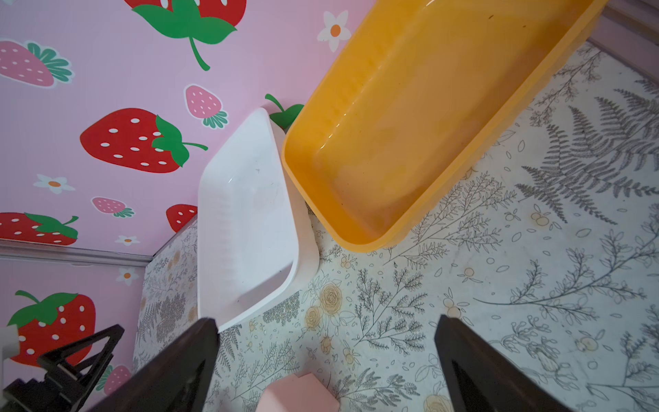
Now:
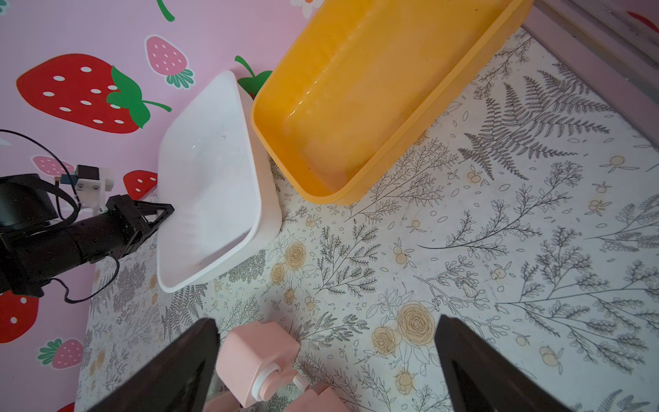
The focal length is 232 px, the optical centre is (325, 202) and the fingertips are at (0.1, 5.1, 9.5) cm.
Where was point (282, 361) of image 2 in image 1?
out of view
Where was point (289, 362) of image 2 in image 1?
out of view
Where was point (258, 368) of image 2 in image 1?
out of view
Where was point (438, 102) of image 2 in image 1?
[493, 133]
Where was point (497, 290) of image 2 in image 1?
[588, 366]
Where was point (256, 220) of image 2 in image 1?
[295, 262]
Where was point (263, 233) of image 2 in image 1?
[301, 275]
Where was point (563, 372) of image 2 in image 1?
out of view
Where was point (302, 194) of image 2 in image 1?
[337, 240]
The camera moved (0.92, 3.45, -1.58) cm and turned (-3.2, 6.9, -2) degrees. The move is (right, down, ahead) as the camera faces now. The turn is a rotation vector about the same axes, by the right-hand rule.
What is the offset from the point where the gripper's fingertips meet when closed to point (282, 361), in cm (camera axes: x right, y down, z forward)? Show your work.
Same point in image 1: out of view, so can't triangulate
Depth ≈ 27.8 cm
Right of the camera ≈ -5.1 cm
Down from the camera ≈ 17.8 cm
Offset = (right, down, depth) - fingertips = (-5.1, 17.8, 27.8) - (0.1, 5.1, 9.5) = (-5.2, 12.7, 18.3) cm
Between the fingers? no
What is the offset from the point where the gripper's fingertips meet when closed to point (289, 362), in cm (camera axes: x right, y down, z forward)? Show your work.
Same point in image 1: out of view, so can't triangulate
Depth ≈ 29.3 cm
Right of the camera ≈ -4.6 cm
Down from the camera ≈ 19.0 cm
Offset = (right, down, depth) - fingertips = (-4.6, 19.0, 29.3) - (0.1, 5.1, 9.5) = (-4.7, 13.9, 19.8) cm
Between the fingers? no
